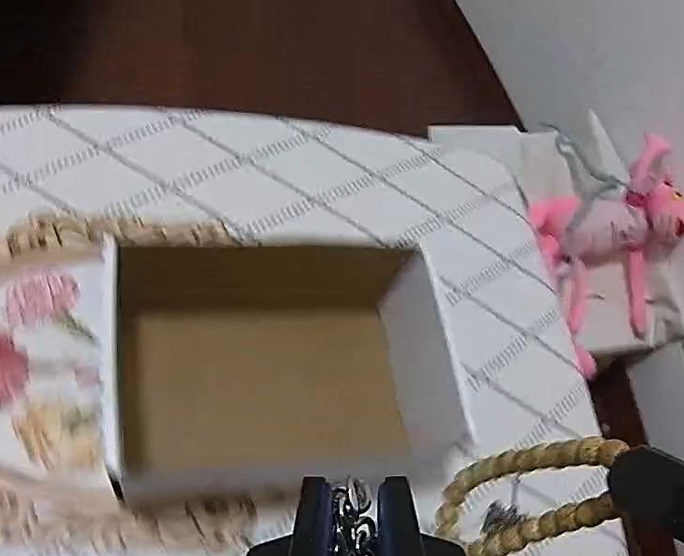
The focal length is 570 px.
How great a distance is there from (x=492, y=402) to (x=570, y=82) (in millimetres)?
931

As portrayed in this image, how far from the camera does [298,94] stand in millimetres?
1169

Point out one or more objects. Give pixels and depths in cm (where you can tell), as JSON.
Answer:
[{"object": "white cardboard box", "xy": [286, 363], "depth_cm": 34.1}, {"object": "tan bead bracelet", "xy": [523, 489]}, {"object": "silver curb chain", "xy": [353, 549]}, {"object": "pink plush toy", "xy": [611, 242], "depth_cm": 84.1}]

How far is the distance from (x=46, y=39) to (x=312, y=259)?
1.08 m

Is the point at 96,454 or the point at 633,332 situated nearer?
the point at 96,454

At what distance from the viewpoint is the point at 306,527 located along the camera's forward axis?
3.94 inches

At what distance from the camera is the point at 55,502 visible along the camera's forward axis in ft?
0.84

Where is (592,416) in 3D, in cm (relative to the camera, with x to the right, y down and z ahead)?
(19.4, 10.3, 40.1)

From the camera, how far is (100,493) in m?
0.27

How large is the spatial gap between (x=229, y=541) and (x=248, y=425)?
68mm

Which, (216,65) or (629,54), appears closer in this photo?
(629,54)

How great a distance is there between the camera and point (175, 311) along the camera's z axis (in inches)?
13.17

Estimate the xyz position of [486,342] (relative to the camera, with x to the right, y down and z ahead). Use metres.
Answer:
(0.105, 0.046, 0.404)

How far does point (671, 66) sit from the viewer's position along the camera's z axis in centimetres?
82.0

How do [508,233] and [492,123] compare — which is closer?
[508,233]

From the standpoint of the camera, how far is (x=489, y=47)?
1.35 meters

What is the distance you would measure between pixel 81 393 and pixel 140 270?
0.08 meters

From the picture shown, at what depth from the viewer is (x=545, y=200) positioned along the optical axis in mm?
904
